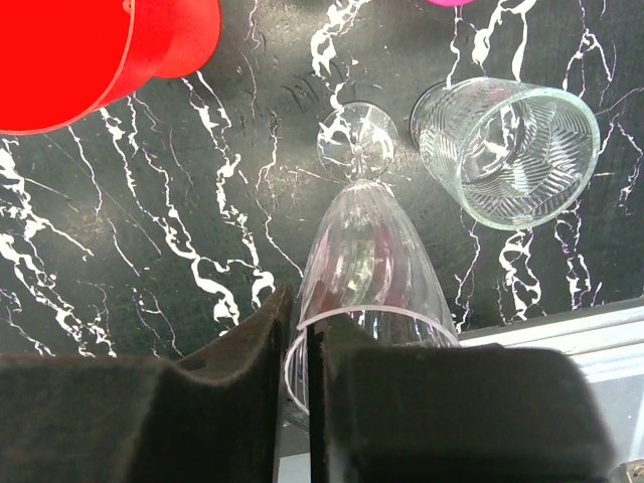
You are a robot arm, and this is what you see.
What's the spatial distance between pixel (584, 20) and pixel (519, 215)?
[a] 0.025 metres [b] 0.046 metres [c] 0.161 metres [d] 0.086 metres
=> c
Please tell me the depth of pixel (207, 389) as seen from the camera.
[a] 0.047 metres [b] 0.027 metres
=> a
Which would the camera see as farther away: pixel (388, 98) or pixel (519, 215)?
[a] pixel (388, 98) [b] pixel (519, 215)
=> a
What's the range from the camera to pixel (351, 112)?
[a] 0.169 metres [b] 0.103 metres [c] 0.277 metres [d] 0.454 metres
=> c
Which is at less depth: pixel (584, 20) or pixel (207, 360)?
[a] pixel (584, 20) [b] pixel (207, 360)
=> b
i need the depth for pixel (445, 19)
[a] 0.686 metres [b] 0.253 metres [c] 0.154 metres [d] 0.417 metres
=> b
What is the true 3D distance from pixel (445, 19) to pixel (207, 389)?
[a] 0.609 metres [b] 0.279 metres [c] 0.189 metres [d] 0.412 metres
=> b
